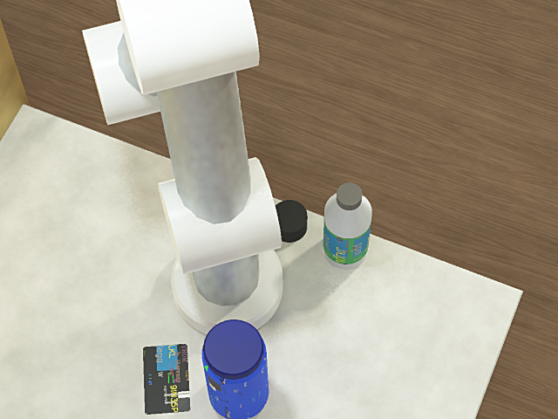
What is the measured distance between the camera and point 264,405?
60.20 inches

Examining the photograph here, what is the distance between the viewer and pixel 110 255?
1632 millimetres

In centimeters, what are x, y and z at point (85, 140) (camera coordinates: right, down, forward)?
(-25.6, -9.2, 171.1)

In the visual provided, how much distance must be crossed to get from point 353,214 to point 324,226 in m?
0.058

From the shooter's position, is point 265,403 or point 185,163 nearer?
point 185,163

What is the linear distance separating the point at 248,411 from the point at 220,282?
0.153m

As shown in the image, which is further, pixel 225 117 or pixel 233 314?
pixel 233 314

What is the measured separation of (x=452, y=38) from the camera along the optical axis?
256.9 cm

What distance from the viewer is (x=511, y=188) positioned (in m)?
2.411

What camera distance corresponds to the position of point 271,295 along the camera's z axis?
1.565 meters

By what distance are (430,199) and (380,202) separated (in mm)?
92

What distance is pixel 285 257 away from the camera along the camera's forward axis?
64.09 inches

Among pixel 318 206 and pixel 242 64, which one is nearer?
pixel 242 64

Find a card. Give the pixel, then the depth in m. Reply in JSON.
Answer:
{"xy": [166, 379], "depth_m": 1.554}

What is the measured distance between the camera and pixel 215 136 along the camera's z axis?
4.212 ft

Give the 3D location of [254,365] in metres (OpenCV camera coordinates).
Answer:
(-0.027, 0.169, 1.402)

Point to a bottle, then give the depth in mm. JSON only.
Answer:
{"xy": [347, 227], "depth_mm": 1524}

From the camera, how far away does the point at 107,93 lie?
1339 millimetres

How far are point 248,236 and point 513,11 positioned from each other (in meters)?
1.370
